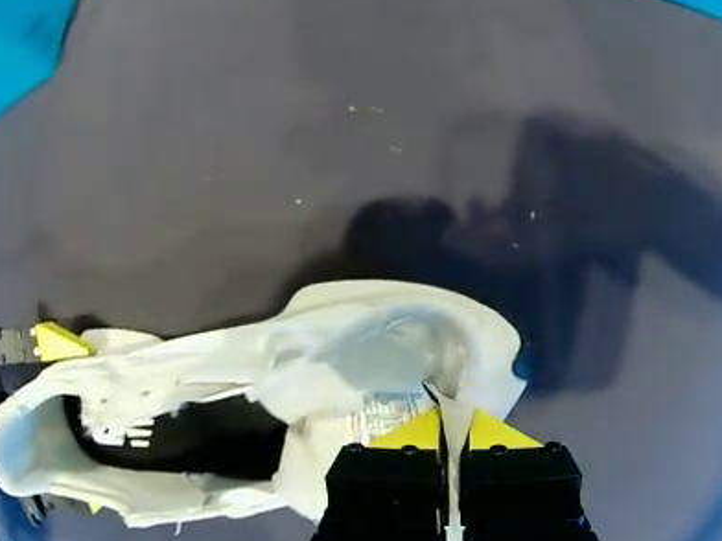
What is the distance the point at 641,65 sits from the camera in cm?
20.6

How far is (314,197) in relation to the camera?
213 mm

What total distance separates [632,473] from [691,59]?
0.357 metres

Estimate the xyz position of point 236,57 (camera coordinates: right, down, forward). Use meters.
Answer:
(-0.087, -0.131, 0.213)

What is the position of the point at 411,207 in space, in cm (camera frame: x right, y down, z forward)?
(2.8, -3.5, 21.2)

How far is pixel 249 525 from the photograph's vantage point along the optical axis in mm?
219

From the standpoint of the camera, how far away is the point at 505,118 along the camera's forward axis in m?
0.210

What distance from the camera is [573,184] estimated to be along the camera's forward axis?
209 millimetres

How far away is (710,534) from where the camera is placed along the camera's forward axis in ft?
0.693

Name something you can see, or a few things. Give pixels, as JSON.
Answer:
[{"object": "tongue", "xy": [442, 403]}]

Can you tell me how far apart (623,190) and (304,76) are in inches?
8.57

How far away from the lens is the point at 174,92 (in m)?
0.214

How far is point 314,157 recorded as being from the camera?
0.699 feet

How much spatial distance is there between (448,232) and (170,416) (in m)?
0.190

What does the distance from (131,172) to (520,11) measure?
11.00 inches
